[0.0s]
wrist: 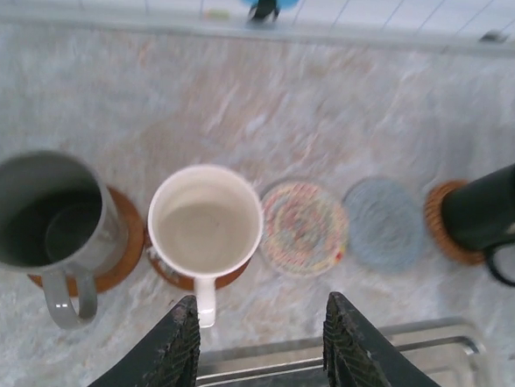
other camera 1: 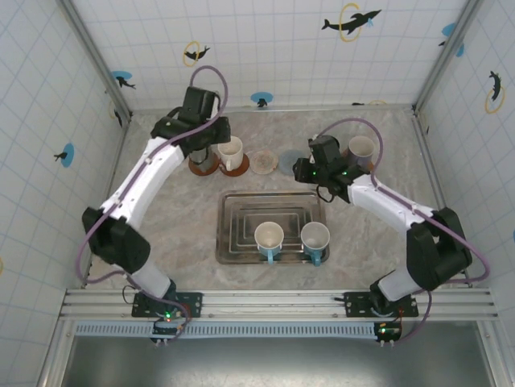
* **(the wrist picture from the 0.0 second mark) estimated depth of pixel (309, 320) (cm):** 35.2
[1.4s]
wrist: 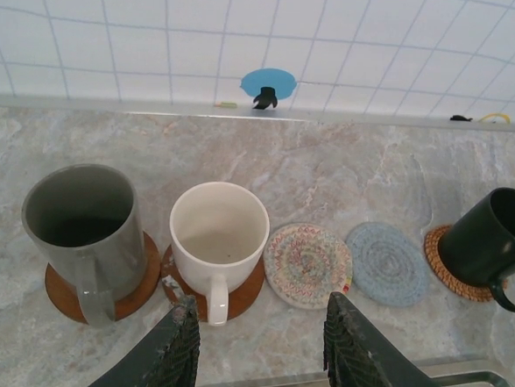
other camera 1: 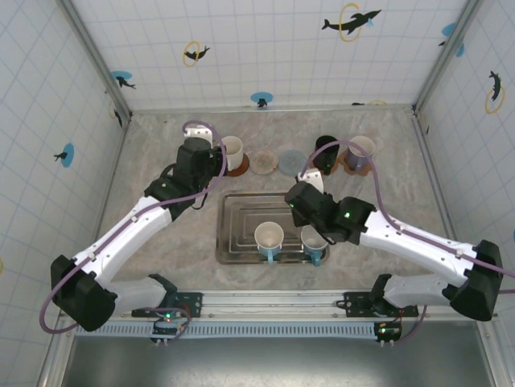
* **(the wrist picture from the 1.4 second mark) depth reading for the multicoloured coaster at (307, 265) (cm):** 39.3
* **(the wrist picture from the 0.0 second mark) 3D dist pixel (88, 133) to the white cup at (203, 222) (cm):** 15.8
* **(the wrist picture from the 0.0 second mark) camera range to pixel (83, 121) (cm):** 36.6
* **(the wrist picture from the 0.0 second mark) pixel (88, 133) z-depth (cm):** 36.3
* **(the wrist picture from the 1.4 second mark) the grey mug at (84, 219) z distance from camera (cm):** 31.9
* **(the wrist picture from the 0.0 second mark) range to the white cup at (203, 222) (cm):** 34.5
